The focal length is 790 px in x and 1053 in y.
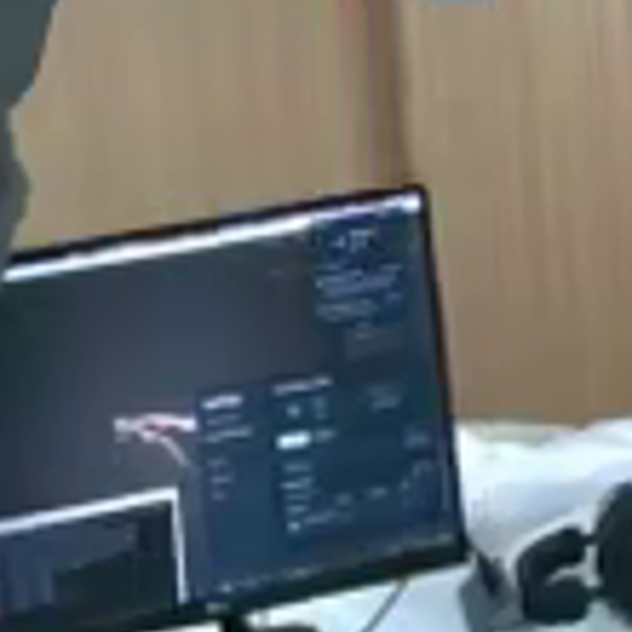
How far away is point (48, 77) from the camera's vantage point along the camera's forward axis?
2596 mm

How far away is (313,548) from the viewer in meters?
0.895

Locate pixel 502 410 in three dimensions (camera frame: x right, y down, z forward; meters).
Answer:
(0.615, 0.234, 2.580)

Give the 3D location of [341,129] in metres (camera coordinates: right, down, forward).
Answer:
(0.092, -0.488, 2.708)

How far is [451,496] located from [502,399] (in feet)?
5.738

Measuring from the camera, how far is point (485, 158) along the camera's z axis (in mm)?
2505

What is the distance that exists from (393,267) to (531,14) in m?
1.833

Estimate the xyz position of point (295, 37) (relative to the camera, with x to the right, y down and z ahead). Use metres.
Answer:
(-0.068, -0.718, 2.658)

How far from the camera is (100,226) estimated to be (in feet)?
8.715

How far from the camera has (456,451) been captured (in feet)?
2.938

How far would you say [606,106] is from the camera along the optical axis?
2524 millimetres

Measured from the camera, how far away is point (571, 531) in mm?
1004

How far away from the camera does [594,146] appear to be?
8.308ft

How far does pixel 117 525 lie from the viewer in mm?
904

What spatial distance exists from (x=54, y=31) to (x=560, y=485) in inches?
84.37

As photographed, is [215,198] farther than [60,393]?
Yes

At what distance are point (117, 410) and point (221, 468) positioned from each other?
0.403 feet

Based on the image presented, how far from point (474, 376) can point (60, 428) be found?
6.015 ft

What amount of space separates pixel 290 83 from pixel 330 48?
0.166 meters

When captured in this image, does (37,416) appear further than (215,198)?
No

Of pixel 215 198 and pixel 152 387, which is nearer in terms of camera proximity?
pixel 152 387
